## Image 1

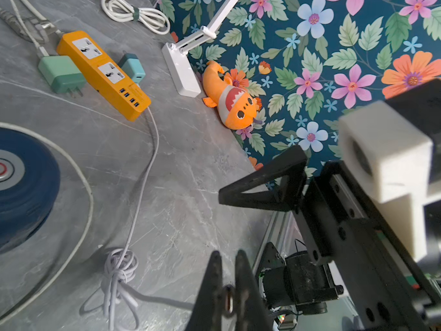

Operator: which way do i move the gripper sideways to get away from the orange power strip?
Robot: right
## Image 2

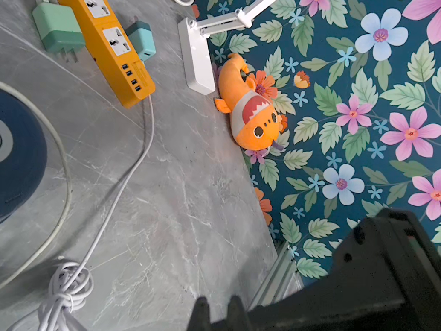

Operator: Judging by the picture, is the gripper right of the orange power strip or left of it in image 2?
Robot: right
